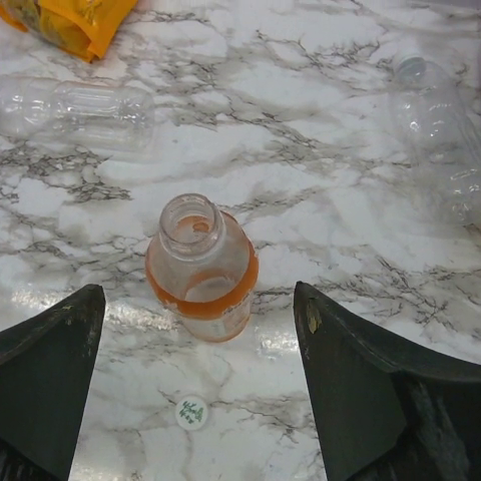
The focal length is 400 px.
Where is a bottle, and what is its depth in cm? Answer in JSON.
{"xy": [22, 107], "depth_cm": 45.1}
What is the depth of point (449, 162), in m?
0.415
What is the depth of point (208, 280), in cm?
20.7
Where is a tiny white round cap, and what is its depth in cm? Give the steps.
Location: (191, 410)
Edge pixels: (191, 395), (191, 430)
Size in pixels = 430 - 395 = 35 px
Real size ~ 2.9 cm
Depth = focal length * real size / size in pixels = 400 * 2.9 / 35 = 33.1 cm
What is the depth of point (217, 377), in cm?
35.8
